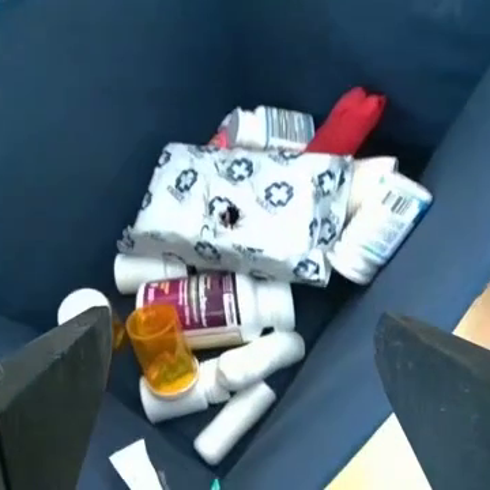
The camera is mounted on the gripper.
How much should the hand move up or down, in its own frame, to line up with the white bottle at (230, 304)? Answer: Down: 116 mm.
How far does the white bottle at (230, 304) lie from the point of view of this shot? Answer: 375 mm.
